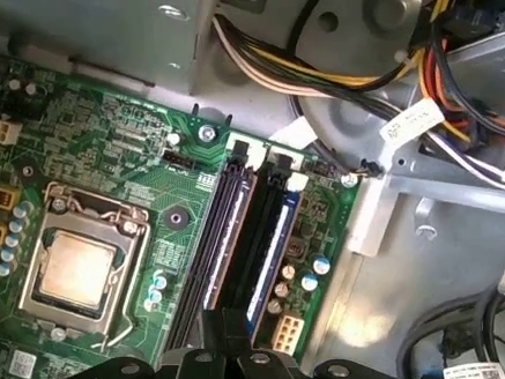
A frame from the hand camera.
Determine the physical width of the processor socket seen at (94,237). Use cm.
5.1 cm.
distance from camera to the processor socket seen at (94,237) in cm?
21.8 cm.
